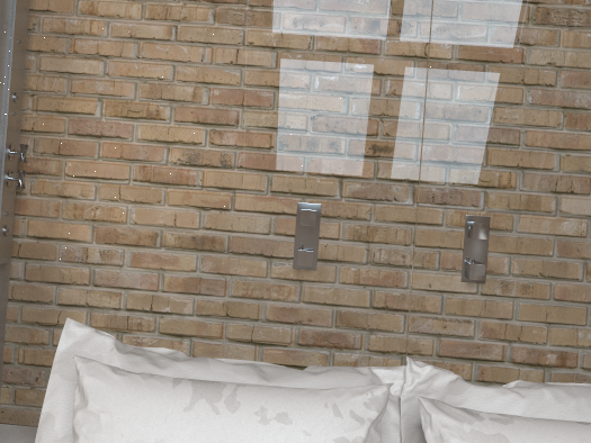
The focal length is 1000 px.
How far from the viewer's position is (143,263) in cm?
270

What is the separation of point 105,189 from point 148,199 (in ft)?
0.39

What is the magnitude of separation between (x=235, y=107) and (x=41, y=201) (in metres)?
0.59

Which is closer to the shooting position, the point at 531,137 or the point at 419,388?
the point at 419,388

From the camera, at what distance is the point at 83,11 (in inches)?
106

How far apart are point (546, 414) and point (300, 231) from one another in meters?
0.79

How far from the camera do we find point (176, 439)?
2124mm

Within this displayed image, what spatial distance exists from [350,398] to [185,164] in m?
0.84

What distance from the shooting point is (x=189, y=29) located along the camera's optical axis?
2.68 meters

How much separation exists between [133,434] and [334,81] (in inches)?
43.0

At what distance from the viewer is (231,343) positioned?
2701mm

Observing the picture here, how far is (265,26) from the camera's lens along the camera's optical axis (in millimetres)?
2674

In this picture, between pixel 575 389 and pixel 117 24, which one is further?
pixel 117 24

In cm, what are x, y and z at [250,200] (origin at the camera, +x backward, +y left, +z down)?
(-269, 12, -6)

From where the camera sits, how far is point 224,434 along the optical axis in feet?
6.99

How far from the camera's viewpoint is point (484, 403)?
236cm

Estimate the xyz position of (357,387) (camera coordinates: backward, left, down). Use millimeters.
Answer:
(-2253, -137, 371)

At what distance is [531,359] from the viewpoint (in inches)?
106

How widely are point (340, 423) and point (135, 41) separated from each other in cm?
118

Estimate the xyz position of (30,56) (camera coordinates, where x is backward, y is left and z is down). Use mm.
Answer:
(-2688, 723, -450)
